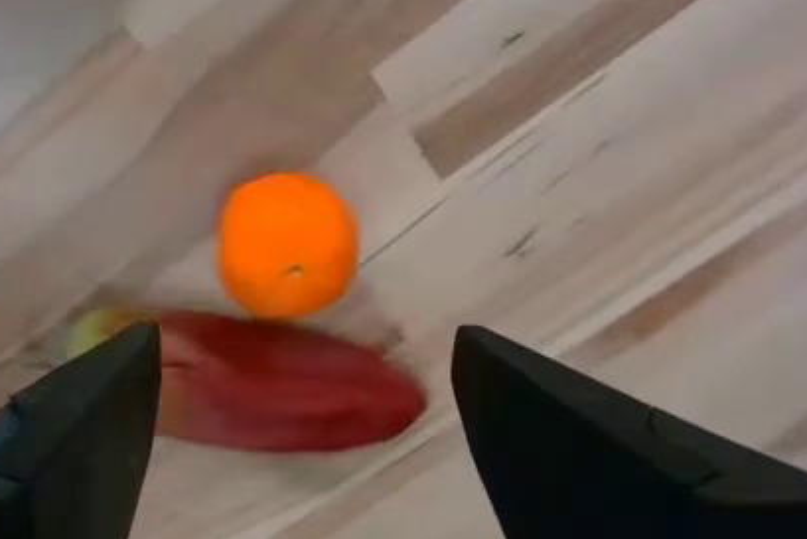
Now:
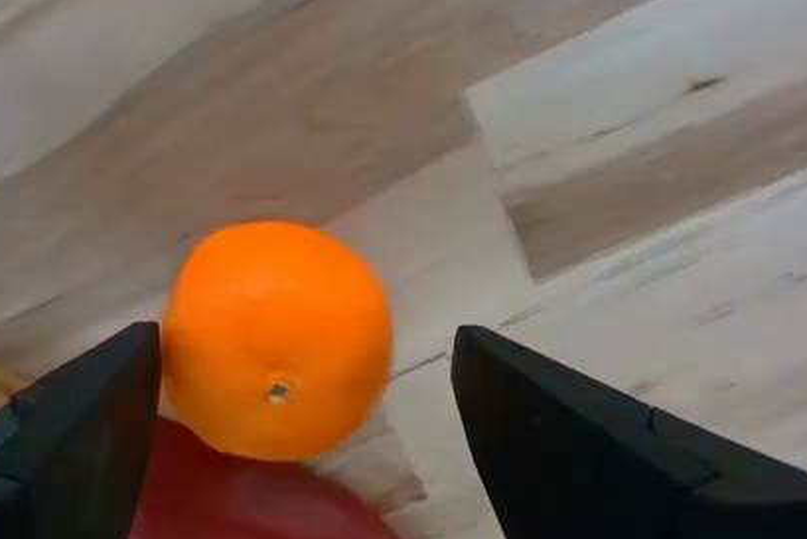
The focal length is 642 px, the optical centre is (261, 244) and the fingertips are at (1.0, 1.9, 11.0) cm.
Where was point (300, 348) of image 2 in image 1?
[302, 262]
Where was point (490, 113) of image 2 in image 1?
[388, 84]
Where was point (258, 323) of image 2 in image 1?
[274, 250]
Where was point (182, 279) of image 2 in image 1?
[223, 228]
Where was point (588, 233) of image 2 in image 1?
[466, 144]
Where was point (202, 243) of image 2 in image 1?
[230, 201]
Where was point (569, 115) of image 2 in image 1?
[436, 75]
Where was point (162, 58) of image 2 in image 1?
[185, 90]
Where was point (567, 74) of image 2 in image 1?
[430, 50]
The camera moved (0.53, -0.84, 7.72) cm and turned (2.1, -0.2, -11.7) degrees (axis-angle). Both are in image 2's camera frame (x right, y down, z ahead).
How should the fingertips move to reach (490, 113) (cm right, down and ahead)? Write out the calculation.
Same point in image 1: (388, 84)
Lens distortion: small
Corrected for the turn = (388, 84) rotated by (-2.1, 0.2, 11.7) degrees = (417, 137)
Disparity in x = 417 - 490 = -73 px
Pixels from centre = 417 - 261 = 156 px
Depth = (focal length * move right - pixels from centre * move ahead) / disparity = (642 * 0.53 - 156 * 7.72) / (-73) = (340.26 - 1204.32) / (-73) = -864.06 / (-73) = 11.8 cm
Right of the camera = (x - centre x) * depth / focal length = (490 - 261) * 11.8 / 642 = 4.2 cm
Down from the camera = (y - centre y) * depth / focal length = (113 - 244) * 11.8 / 642 = -2.4 cm
Offset = (right, down, depth) - fingertips = (4.2, -2.4, 11.8) - (1.0, 1.9, 11.0) = (3.2, -4.3, 0.8) cm
Is that point where the fingertips would close? no
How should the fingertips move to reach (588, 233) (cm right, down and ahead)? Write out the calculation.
Same point in image 1: (466, 144)
Lens distortion: small
Corrected for the turn = (466, 144) rotated by (-2.1, 0.2, 11.7) degrees = (481, 211)
Disparity in x = 481 - 588 = -107 px
Pixels from centre = 481 - 261 = 220 px
Depth = (focal length * move right - pixels from centre * move ahead) / disparity = (642 * 0.53 - 220 * 7.72) / (-107) = (340.26 - 1698.4) / (-107) = -1358.14 / (-107) = 12.7 cm
Right of the camera = (x - centre x) * depth / focal length = (588 - 261) * 12.7 / 642 = 6.5 cm
Down from the camera = (y - centre y) * depth / focal length = (233 - 244) * 12.7 / 642 = -0.2 cm
Offset = (right, down, depth) - fingertips = (6.5, -0.2, 12.7) - (1.0, 1.9, 11.0) = (5.5, -2.1, 1.7) cm
Is that point where the fingertips would close? no
